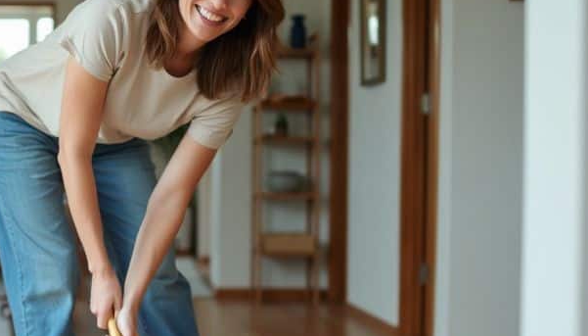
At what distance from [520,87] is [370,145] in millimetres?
1153

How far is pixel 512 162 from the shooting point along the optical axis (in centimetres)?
334

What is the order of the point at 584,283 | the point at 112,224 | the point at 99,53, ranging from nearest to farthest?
the point at 584,283
the point at 99,53
the point at 112,224

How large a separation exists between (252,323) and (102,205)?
2.35 m

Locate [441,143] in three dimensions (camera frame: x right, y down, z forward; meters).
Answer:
(0.48, -0.08, 3.38)

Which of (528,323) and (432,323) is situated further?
(432,323)

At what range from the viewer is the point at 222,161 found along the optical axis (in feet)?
17.3

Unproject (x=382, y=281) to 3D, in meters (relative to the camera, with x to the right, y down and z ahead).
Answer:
(0.36, 0.47, 4.16)

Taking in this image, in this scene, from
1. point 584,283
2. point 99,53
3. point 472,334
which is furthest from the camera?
point 472,334

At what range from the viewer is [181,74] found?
1.75 metres

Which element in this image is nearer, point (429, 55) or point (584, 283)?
point (584, 283)

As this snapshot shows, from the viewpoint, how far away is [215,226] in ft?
17.7

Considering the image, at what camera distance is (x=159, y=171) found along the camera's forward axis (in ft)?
17.1

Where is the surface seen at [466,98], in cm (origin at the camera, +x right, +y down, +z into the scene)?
(55, -22, 331)

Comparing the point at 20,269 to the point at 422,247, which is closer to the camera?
the point at 20,269

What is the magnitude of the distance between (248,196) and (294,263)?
0.43 meters

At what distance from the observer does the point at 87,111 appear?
162 cm

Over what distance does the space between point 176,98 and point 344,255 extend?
11.1 feet

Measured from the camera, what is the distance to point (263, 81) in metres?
1.76

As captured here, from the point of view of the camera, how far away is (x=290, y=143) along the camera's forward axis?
5.19m

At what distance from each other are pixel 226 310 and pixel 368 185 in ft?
2.97

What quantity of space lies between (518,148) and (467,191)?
0.22m

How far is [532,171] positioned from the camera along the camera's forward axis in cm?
102
